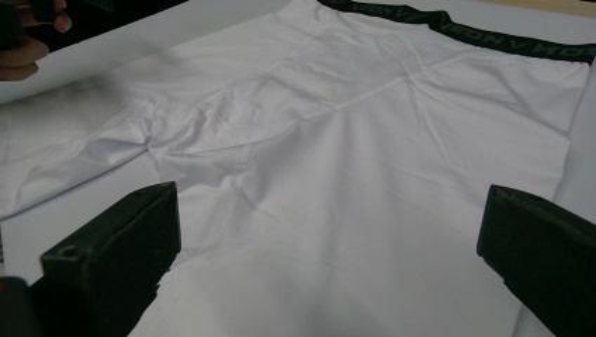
Prompt: Who's closer to the camera, the waistband located at (x=492, y=32) or the point located at (x=366, y=183)? Return JSON.
Response: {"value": "point located at (x=366, y=183)"}

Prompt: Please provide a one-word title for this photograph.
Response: Garment

Prompt: Depth of point (x=499, y=263) from the viewer in millimeters? Return JSON.
Response: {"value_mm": 81}

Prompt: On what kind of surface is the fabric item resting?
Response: It is resting on a flat, pale surface that resembles a tabletop.

Prompt: In three-dimensional space, how far apart are point (x=69, y=160) and the waistband located at (x=492, y=32) in millimeters? Return JSON.
Response: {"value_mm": 393}

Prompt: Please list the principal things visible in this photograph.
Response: The photograph shows a white garment with a dark lettered band, two dark gripper jaws, a pale flat surface and part of a hand at the upper left.

